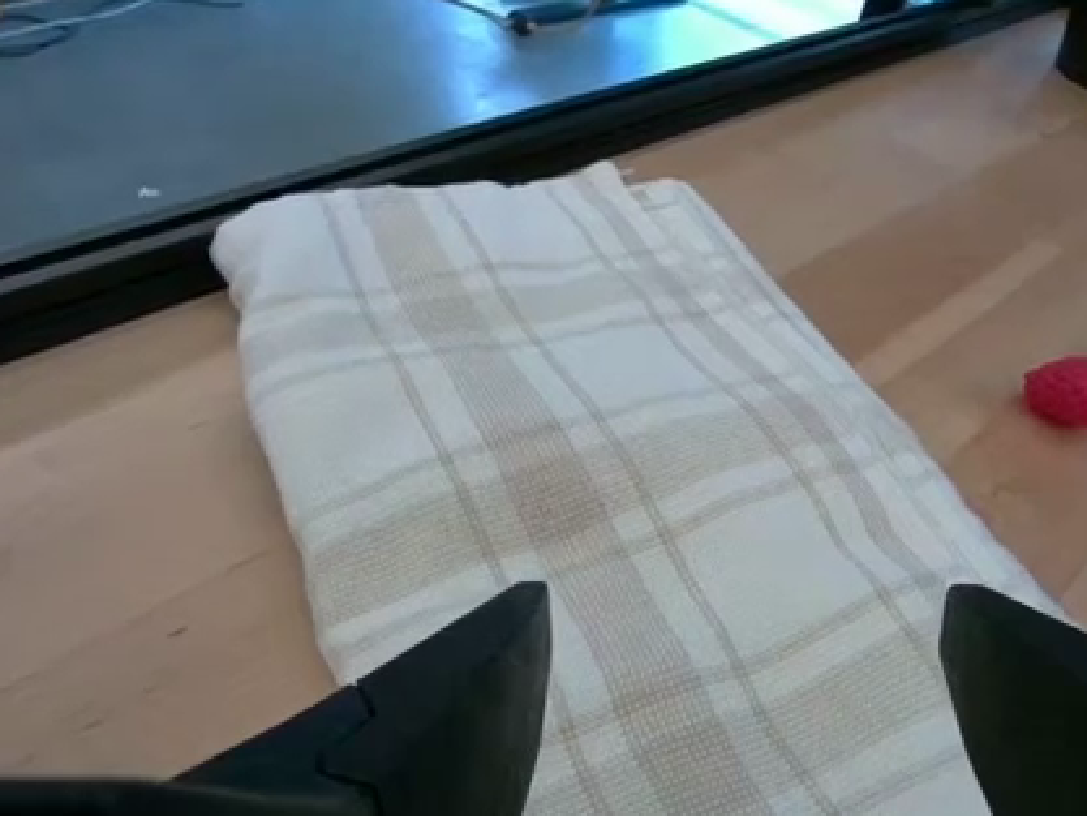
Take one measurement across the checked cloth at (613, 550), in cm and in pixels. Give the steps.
Physical span ≈ 18.8 cm
Opposite edges: (298, 550), (1007, 550)
Span in pixels = 1007 − 298 = 709 px
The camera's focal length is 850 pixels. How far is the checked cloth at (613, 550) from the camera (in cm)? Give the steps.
Depth = focal length × physical span / span in pixels = 850 × 18.8 / 709 = 22.5 cm
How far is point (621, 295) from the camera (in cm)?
26.8
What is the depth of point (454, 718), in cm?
7.6
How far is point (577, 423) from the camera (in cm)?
23.3
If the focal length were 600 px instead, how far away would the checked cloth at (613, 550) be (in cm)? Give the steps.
Depth = focal length × physical span / span in pixels = 600 × 18.8 / 709 = 15.9 cm
